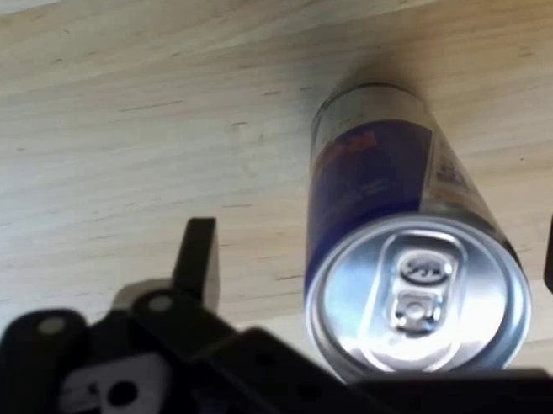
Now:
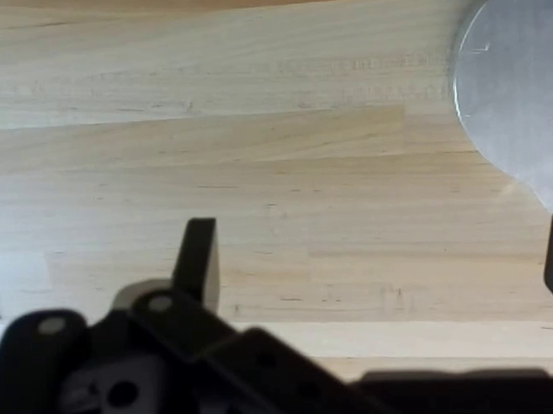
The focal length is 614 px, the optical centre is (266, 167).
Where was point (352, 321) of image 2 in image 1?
hidden
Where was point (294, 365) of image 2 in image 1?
on the gripper
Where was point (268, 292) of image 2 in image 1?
[255, 270]
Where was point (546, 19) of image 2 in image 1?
out of view
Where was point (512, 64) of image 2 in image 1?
out of view
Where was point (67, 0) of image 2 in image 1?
out of view
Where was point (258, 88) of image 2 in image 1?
out of view
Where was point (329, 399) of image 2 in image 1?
on the gripper
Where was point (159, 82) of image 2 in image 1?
out of view
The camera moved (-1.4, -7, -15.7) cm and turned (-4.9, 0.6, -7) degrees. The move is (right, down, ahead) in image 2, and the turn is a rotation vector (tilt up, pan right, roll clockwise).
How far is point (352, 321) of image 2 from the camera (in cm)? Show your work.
In image 1: hidden, so can't triangulate
Depth by eye: about 45.7 cm
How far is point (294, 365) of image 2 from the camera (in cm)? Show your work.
In image 1: it moves with the camera, so can't triangulate
Depth by eye: about 8.9 cm
